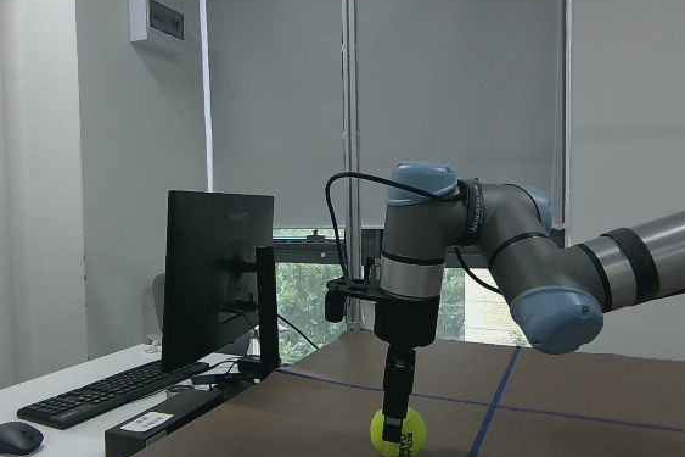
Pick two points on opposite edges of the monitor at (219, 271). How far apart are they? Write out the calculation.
Actual size ≈ 31.7 cm
Edge pixels: (219, 193), (219, 350)
Apparent size = 350 − 193 = 157 px
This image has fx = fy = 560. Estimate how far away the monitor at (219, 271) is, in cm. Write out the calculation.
Depth = focal length × actual size / apparent size = 560 × 31.7 / 157 = 113.1 cm
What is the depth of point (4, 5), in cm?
224.6
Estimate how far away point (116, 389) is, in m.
1.242
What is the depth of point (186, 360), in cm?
102.2
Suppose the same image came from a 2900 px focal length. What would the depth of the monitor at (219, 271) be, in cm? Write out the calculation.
Depth = focal length × actual size / apparent size = 2900 × 31.7 / 157 = 585.5 cm
